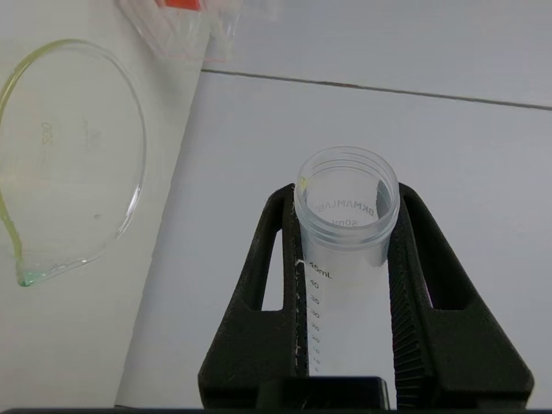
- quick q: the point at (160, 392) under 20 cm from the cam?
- no
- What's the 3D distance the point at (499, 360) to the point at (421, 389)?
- roughly 22 mm
